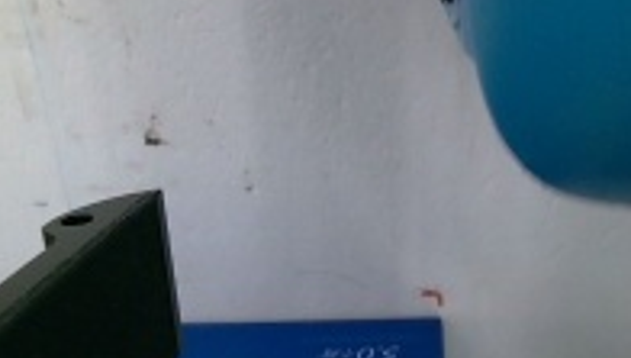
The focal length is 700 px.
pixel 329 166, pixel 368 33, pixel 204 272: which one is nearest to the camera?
pixel 368 33

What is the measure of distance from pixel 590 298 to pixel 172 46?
0.206 m

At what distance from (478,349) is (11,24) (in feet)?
0.770

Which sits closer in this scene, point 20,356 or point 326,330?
point 20,356

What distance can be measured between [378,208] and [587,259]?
0.313ft

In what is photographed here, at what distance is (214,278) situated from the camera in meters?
0.320

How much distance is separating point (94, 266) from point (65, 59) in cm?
22.9

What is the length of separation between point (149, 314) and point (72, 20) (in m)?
0.219

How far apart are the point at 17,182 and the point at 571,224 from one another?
233mm

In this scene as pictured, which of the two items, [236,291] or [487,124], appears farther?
[236,291]

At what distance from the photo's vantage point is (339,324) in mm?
312

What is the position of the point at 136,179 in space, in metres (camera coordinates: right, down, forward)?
(-0.072, 0.000, 0.308)

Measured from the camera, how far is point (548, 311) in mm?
304

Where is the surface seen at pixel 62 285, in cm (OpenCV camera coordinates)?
(-2.6, 1.1, 7.9)

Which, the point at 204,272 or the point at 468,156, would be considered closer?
the point at 468,156

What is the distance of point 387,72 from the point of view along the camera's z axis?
278mm

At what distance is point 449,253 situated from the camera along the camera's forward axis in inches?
11.83

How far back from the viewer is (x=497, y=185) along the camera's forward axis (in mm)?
287

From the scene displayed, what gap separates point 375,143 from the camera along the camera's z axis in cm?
28.8

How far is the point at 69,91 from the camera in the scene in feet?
0.982

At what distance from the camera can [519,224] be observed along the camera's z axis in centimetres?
29.1

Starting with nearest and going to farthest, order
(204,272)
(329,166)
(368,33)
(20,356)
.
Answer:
(20,356) → (368,33) → (329,166) → (204,272)

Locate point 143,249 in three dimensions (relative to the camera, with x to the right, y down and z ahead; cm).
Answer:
(-2.1, 0.9, 9.5)
